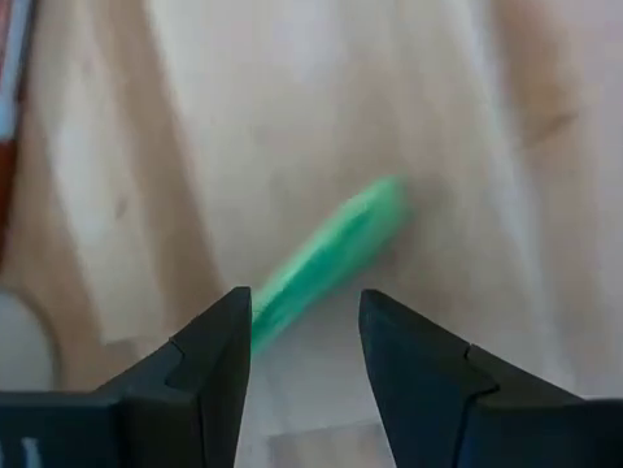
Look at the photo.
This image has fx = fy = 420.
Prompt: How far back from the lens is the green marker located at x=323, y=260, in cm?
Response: 11.9 cm

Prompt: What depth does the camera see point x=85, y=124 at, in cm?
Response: 12.5 cm

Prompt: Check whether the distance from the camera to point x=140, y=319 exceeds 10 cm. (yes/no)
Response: yes

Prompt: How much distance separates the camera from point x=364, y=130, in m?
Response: 0.119 m

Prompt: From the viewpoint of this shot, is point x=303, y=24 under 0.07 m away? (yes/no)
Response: no

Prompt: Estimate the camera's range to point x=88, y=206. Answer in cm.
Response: 12.7 cm

